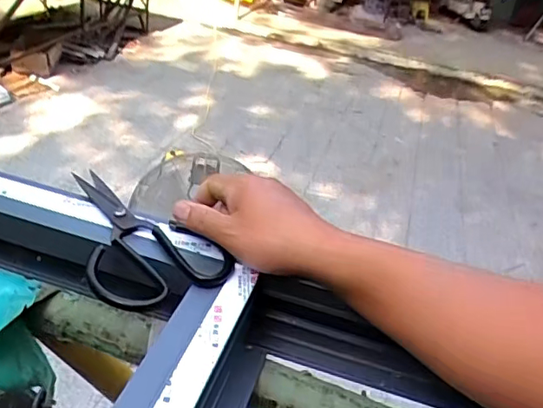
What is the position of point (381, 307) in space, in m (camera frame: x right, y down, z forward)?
(0.087, 0.083, 0.430)

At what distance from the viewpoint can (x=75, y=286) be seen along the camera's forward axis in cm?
55.1

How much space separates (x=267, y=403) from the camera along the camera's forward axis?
0.490 metres

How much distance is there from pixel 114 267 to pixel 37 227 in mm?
86

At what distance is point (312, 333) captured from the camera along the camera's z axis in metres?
0.521

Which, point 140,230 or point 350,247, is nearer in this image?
point 350,247

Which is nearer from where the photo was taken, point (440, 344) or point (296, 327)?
point (440, 344)

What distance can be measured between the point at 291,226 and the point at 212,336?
11.1 centimetres

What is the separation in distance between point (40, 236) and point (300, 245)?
0.859 ft

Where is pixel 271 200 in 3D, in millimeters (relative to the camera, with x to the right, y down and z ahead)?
(0, -3, 481)

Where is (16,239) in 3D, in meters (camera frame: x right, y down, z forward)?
(-0.255, 0.035, 0.538)

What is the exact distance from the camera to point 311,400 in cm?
48.1

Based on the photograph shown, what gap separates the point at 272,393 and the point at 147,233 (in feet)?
0.625

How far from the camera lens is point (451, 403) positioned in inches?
19.45

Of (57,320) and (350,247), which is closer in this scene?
(350,247)

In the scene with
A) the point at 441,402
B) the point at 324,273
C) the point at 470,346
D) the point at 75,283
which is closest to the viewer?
the point at 470,346

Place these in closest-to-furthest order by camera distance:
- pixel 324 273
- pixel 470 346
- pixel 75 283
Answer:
1. pixel 470 346
2. pixel 324 273
3. pixel 75 283

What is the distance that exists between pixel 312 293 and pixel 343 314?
35 millimetres

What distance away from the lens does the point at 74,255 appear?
1.716ft

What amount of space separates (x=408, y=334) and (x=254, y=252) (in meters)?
0.143

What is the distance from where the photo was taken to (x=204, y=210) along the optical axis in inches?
19.53

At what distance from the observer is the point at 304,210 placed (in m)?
0.485

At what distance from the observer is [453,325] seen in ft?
1.328
